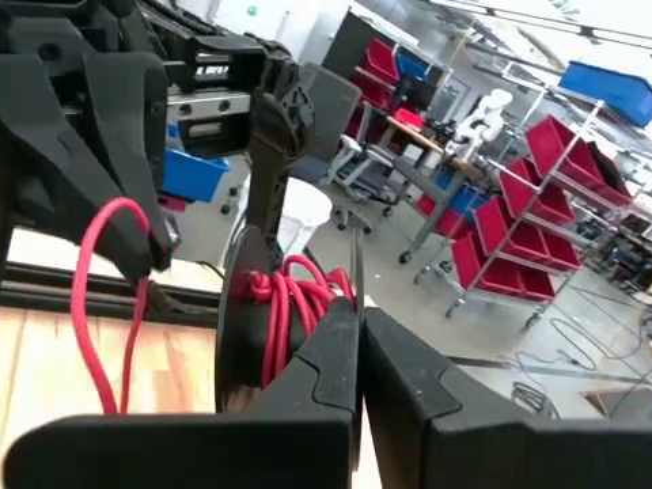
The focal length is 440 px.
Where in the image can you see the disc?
[291,302]

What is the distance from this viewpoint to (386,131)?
451.9cm

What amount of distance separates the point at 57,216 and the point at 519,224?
357.7 cm

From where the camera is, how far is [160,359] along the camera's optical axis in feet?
1.977

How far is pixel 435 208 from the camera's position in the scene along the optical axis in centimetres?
375.0

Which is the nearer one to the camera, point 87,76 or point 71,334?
point 87,76

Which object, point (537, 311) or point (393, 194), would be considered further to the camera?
point (393, 194)

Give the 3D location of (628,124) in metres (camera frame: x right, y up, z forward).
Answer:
(2.069, 0.824, 3.025)

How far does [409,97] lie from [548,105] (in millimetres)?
1754

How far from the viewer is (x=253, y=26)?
4618 mm

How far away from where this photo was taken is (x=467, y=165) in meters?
3.604

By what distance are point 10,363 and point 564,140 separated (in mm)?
3419

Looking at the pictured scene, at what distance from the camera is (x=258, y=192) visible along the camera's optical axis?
0.580m

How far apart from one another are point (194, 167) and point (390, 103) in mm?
3275

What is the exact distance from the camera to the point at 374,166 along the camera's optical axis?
13.061ft

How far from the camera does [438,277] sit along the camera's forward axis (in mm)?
3968

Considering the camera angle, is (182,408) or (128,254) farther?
(182,408)

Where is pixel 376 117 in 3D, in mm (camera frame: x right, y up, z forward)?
(508, 1275, 4422)
